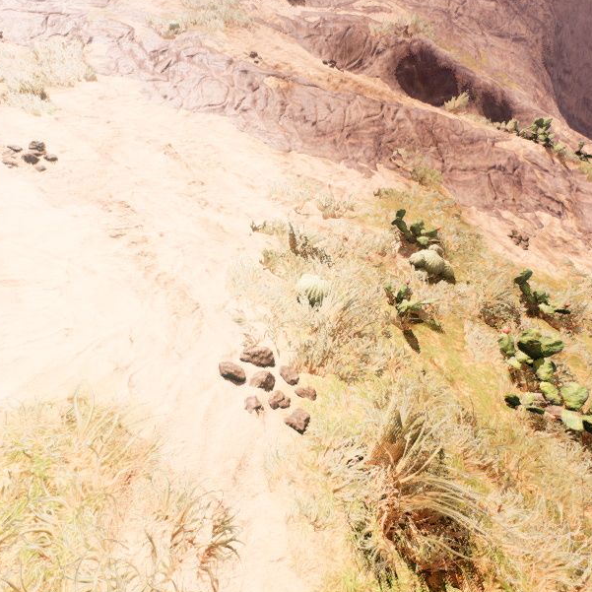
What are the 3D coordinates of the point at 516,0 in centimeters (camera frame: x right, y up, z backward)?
(760, 1017, -1066)

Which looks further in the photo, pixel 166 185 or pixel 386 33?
pixel 386 33

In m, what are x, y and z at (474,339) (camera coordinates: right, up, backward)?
(1.61, -0.39, -2.80)

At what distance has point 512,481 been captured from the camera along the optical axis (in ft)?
5.64

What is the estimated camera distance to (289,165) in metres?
5.41

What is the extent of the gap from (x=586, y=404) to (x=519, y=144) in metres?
6.43

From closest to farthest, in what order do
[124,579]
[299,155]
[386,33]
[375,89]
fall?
[124,579] → [299,155] → [375,89] → [386,33]

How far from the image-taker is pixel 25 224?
2.48 meters

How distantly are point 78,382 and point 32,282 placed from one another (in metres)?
0.91

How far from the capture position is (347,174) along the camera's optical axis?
5.63 m

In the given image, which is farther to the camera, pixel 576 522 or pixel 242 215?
pixel 242 215

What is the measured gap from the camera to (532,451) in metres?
1.98

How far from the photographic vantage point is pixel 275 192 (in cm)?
458

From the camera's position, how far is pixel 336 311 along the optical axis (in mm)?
2381

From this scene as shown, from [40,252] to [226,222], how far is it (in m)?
1.68

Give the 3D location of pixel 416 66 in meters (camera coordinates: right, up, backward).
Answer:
(3.06, 5.83, -7.92)

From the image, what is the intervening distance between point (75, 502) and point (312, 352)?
132cm

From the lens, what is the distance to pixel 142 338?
1919 mm

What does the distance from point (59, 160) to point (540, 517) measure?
504cm

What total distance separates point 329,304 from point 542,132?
26.7 feet

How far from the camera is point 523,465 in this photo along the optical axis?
190cm

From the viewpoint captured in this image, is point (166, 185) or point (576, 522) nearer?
point (576, 522)

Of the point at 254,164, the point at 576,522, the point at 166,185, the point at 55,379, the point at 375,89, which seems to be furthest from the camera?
the point at 375,89
